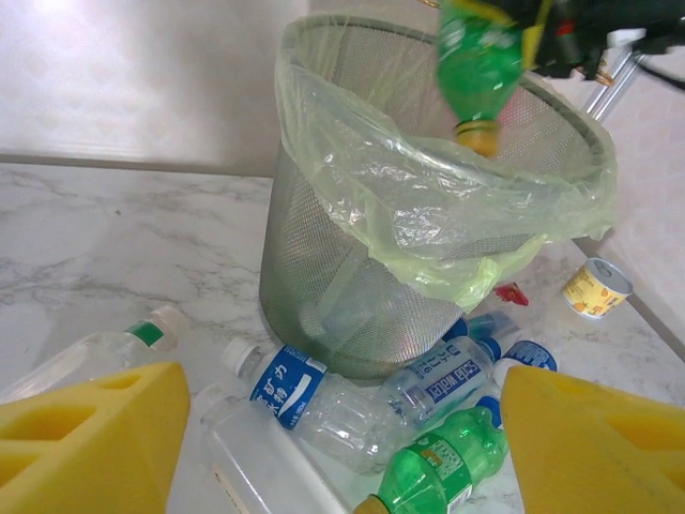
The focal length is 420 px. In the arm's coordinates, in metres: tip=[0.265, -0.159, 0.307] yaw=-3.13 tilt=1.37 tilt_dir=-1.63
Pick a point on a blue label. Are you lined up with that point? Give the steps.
Blue label: at (287, 384)
Going straight down, the gripper lands: below the image
Offset right in the image ≈ 0.021 m
Offset up in the image ≈ 0.138 m
Image right, in the arm's axes = (cos(yaw), sin(yaw)) = (cos(-3.13), sin(-3.13)) = (-1.000, -0.012)
Image up, in the arm's axes = (-sin(yaw), cos(yaw)) = (0.012, -1.000)
Move = offset right × image right + offset up × image up = 0.021 × (-1.000, -0.012) + 0.138 × (0.012, -1.000) = (-0.019, -0.138) m
Goal = tip + move = (0.265, -0.159) + (-0.019, -0.138) = (0.246, -0.297) m
Distance to move = √((-0.019)² + (-0.138)²) = 0.139 m
Lined up (within 0.02 m)? 0.139 ≥ 0.02, so no
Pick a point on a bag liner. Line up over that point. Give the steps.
Bag liner: at (428, 214)
Going straight down, the gripper lands: below the image
Offset right in the image ≈ 0.059 m
Offset up in the image ≈ 0.136 m
Image right, in the arm's axes = (cos(yaw), sin(yaw)) = (cos(-3.13), sin(-3.13)) = (-1.000, -0.012)
Image up, in the arm's axes = (-sin(yaw), cos(yaw)) = (0.012, -1.000)
Move = offset right × image right + offset up × image up = 0.059 × (-1.000, -0.012) + 0.136 × (0.012, -1.000) = (-0.057, -0.137) m
Goal = tip + move = (0.265, -0.159) + (-0.057, -0.137) = (0.208, -0.296) m
Distance to move = √((-0.057)² + (-0.137)²) = 0.148 m
Lined up to begin with (within 0.02 m)? 0.148 ≥ 0.02, so no
